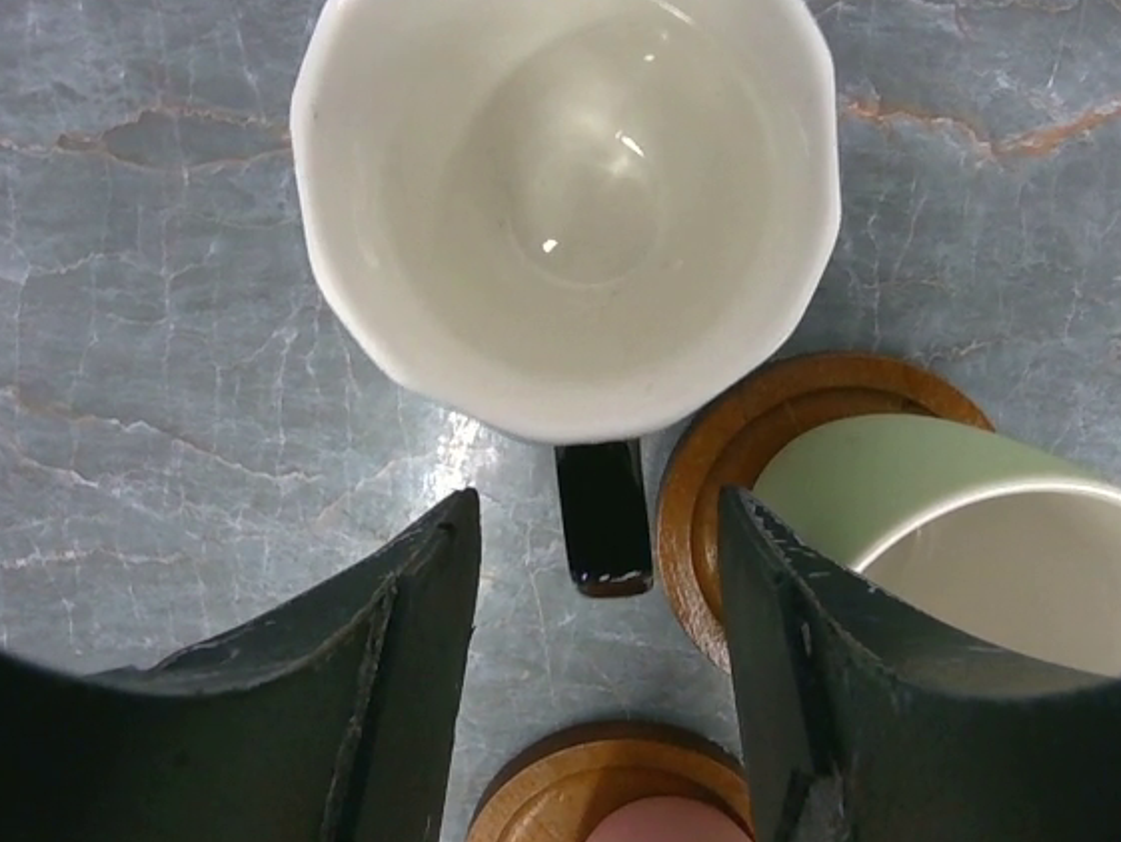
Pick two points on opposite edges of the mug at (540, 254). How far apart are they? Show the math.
True size ≈ 7.8 cm
Edge pixels: (310, 254), (828, 254)
Size in pixels = 828 - 310 = 518 px
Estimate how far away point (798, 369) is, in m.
0.226
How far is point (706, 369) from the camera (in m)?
0.126
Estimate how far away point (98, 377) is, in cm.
23.6
